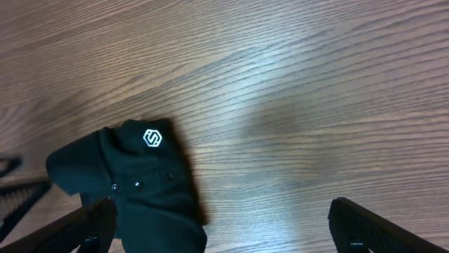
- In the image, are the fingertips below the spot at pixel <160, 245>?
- No.
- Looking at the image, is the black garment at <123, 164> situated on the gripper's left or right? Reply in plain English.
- In the photo, the black garment at <123, 164> is found to the left of the gripper.
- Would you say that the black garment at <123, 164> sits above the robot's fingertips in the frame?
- Yes.
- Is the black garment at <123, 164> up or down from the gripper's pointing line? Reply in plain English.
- In the gripper's own frame, pointing straight at the black garment at <123, 164> requires the gripper to move down.
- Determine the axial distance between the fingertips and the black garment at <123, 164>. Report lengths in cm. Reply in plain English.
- The fingertips would come level with the black garment at <123, 164> after a forward move of 17.9 centimetres.
